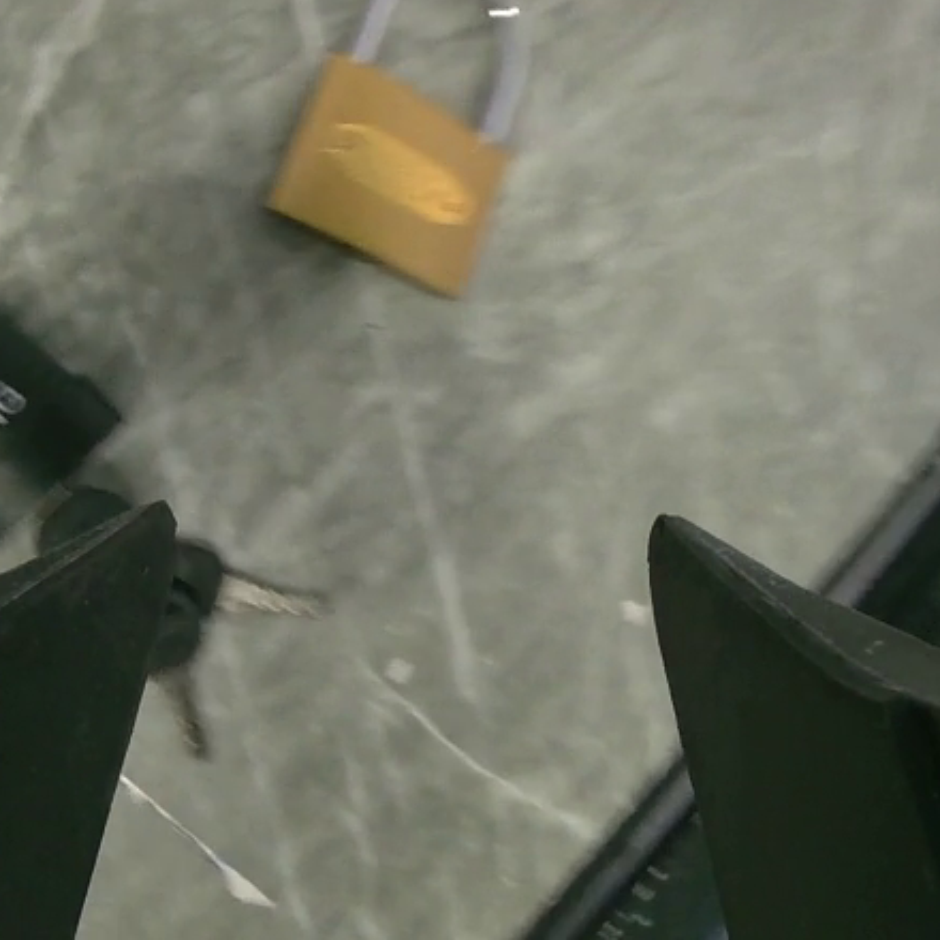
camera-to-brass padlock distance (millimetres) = 250
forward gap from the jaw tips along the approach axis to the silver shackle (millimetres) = 193
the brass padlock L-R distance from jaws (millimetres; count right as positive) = -13
